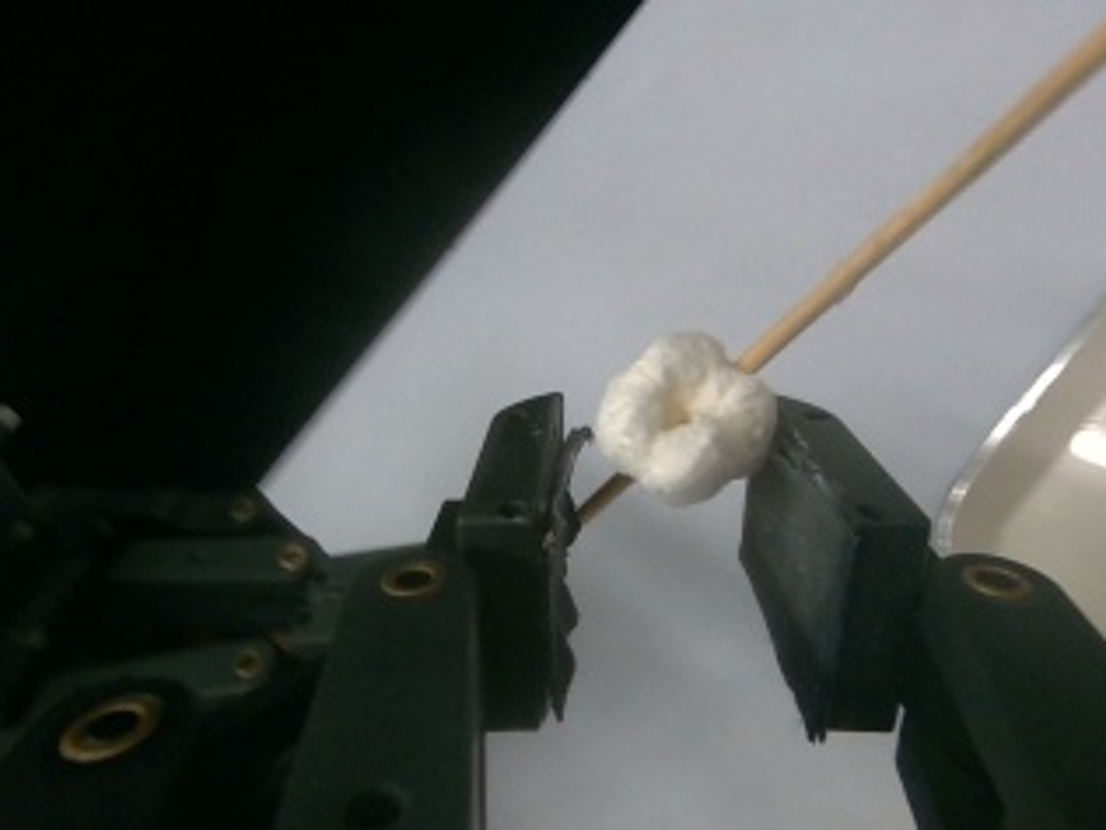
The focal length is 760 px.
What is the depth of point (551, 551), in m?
0.081
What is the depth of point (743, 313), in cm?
27.6
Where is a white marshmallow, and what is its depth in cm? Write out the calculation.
Location: (684, 425)
Opposite edges: (634, 370), (738, 474)
Span in pixels = √((738 − 634)² + (474 − 370)²) = 147 px
Actual span ≈ 1.7 cm
Depth = focal length × actual span ÷ span in pixels = 760 × 1.7 ÷ 147 = 8.8 cm
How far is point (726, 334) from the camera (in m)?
0.276
